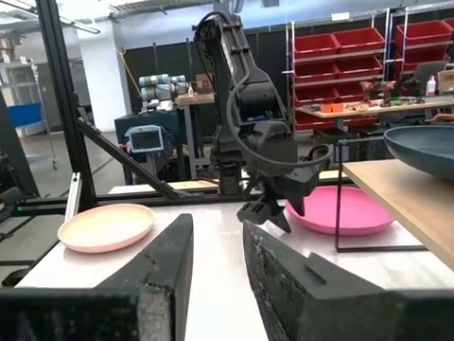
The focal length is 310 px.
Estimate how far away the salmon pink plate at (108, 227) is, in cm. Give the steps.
Real size ≈ 18.2 cm
Edge pixels: (58, 237), (153, 221)
Size in pixels = √((153 - 58)² + (237 - 221)²) = 96 px
Distance from the camera = focal length × real size / size in pixels = 310 × 18.2 / 96 = 58.8 cm
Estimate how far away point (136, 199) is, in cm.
75.4
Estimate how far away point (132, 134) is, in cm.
247.3
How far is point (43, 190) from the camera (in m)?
3.31
